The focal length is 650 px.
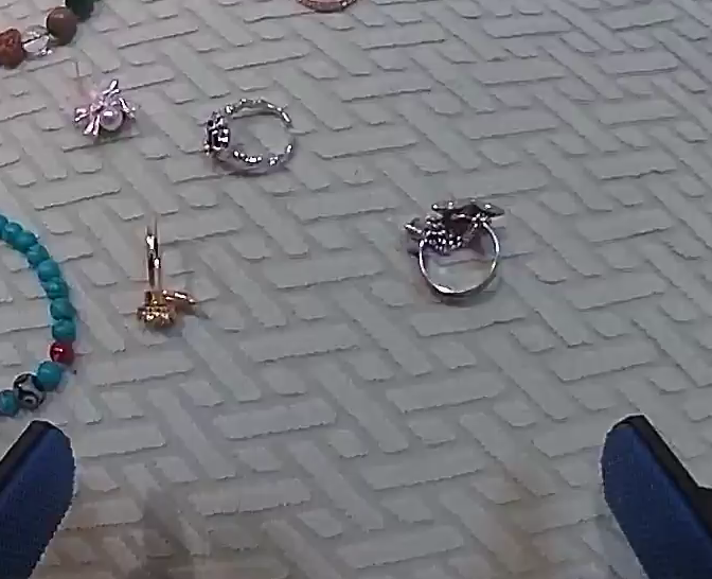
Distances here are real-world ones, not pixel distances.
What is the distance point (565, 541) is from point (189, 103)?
5.44 inches

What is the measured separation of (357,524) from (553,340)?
57mm

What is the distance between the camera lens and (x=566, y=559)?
121 mm

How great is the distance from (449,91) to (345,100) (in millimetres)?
27

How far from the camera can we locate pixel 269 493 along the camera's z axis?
5.02 inches

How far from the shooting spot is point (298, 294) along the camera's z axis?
0.142 m

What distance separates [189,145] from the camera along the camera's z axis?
0.514 ft

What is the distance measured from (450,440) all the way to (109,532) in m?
0.074

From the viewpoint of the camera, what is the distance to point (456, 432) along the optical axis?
13.2 centimetres

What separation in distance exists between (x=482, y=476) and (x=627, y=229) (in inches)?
2.69

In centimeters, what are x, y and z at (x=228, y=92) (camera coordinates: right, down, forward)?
(-3.3, -5.1, 16.2)

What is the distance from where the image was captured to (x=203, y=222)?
149 mm

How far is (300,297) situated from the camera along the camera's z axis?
0.142m

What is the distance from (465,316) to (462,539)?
1.88 inches

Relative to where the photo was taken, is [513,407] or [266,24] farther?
[266,24]

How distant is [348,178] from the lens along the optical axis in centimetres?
15.2

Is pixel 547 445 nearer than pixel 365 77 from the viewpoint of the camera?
Yes

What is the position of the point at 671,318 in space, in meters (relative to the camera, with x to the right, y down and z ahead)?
(0.074, 0.008, 0.140)

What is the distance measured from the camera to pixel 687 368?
13.6cm

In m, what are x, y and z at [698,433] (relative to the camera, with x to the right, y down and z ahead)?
(0.077, 0.034, 0.130)

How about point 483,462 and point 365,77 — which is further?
point 365,77
